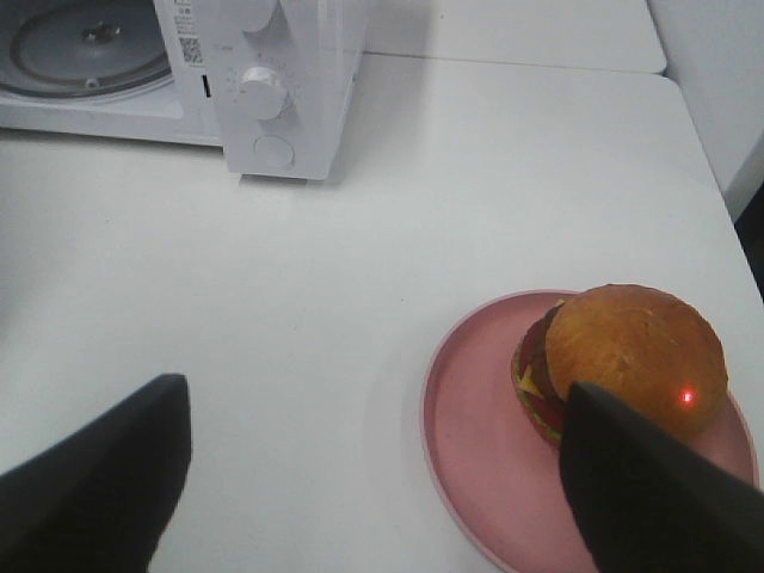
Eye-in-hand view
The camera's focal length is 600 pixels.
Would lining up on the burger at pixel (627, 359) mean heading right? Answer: yes
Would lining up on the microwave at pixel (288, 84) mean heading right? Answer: no
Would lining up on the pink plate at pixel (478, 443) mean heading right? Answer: yes
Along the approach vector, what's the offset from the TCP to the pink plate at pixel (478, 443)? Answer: about 212 mm
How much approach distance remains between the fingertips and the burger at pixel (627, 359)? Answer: about 177 mm
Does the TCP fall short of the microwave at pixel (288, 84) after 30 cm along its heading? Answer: yes
